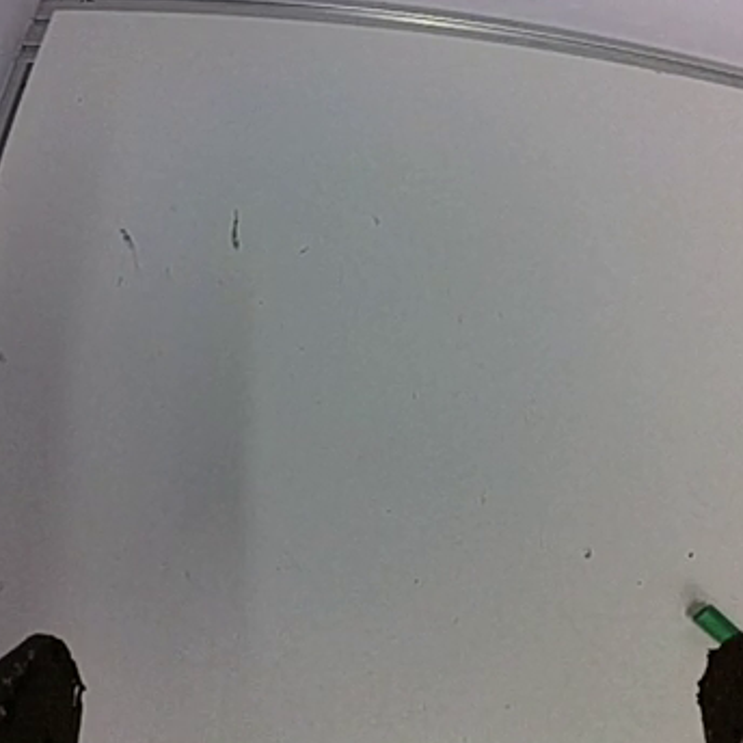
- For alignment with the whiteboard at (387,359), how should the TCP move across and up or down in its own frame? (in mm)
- left by 6 millimeters, then down by 108 millimeters
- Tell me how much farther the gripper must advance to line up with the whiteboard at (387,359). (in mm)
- roughly 284 millimeters
